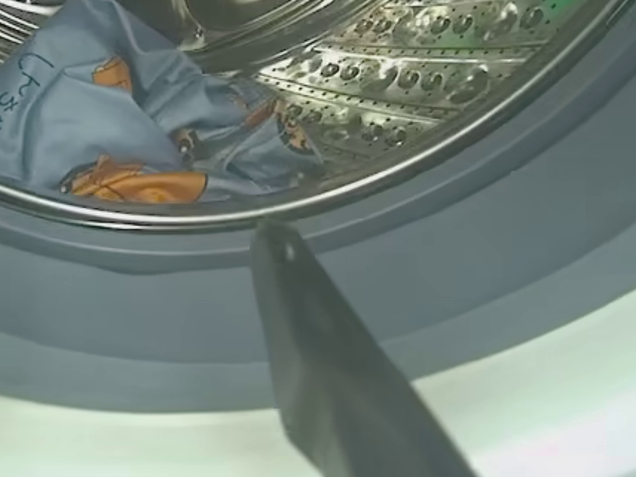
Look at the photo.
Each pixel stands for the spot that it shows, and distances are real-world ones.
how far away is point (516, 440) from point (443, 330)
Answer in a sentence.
The actual distance between point (443, 330) and point (516, 440) is close to 7.7 cm.
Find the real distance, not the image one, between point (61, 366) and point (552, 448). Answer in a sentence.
Measured point to point, point (61, 366) and point (552, 448) are 18.8 cm apart.
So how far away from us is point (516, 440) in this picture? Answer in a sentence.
The range from the camera to point (516, 440) is 31.1 cm.
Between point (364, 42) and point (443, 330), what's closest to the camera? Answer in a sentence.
Of point (364, 42) and point (443, 330), the camera is closer to point (443, 330).
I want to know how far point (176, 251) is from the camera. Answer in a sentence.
The camera is separated from point (176, 251) by 28.0 cm.
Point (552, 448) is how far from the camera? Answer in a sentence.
Measured from the camera, point (552, 448) is 31.4 cm away.
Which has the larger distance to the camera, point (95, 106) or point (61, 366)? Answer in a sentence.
Ranking point (95, 106) and point (61, 366) by depth, the farther comes out as point (95, 106).
